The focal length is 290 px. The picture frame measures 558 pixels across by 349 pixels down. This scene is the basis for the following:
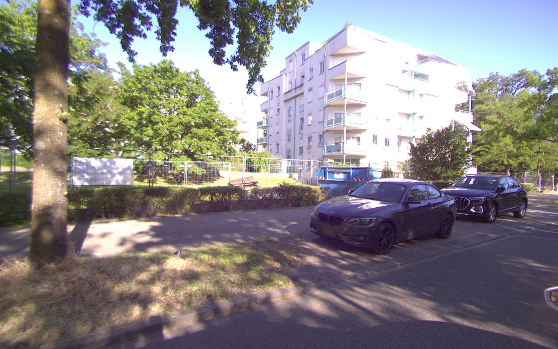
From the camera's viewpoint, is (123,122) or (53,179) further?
(123,122)

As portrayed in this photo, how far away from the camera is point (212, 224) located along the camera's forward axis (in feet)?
24.9

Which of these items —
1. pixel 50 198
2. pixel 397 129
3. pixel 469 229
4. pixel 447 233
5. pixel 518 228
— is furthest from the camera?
pixel 397 129

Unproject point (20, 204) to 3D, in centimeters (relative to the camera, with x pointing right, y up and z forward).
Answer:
(-664, -68, 729)

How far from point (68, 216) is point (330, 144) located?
85.8ft

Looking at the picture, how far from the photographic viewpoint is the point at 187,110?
24.2m

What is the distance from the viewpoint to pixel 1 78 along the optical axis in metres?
8.87

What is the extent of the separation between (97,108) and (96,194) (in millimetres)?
14725

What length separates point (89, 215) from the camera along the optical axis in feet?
26.6

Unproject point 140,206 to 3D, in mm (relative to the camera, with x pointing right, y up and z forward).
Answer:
(-4355, -876, 8876)

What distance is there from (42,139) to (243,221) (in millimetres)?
5309

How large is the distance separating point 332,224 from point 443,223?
3.45 meters

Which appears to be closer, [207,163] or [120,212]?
[120,212]

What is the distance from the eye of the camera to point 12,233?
20.2 ft

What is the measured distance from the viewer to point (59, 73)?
3695 millimetres

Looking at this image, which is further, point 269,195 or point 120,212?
point 269,195

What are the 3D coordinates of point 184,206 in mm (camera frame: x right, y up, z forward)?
(-3237, -981, 9644)

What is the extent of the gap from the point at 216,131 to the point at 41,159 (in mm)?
24077

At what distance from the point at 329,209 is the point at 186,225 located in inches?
151

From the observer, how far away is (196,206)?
997 centimetres

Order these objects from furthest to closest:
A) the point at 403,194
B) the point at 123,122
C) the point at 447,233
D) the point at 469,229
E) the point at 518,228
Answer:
the point at 123,122, the point at 518,228, the point at 469,229, the point at 447,233, the point at 403,194

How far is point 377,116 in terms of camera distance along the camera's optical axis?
106 ft

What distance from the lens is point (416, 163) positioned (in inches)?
947
